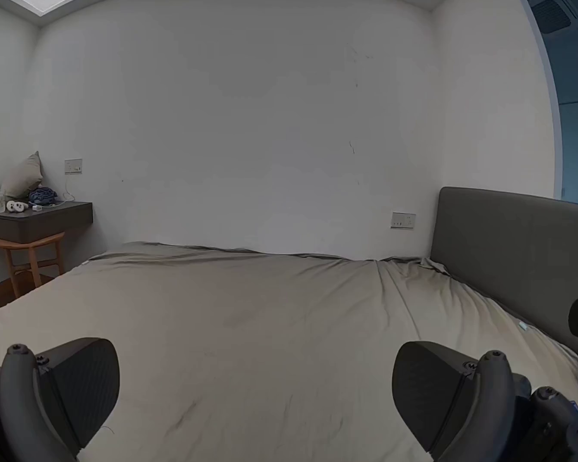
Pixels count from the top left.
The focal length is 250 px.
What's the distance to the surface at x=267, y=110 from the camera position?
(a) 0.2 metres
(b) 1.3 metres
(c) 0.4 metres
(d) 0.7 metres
b
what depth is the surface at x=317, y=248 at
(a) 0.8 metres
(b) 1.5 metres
b
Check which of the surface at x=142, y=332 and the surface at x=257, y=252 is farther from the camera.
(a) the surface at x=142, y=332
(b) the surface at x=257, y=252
b
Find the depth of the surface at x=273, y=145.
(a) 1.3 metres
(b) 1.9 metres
a
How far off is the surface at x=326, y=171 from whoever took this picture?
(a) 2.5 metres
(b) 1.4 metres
b
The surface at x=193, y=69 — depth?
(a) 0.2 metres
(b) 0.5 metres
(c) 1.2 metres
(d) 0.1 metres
c
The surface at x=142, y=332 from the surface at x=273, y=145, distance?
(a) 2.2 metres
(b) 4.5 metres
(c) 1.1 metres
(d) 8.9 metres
c
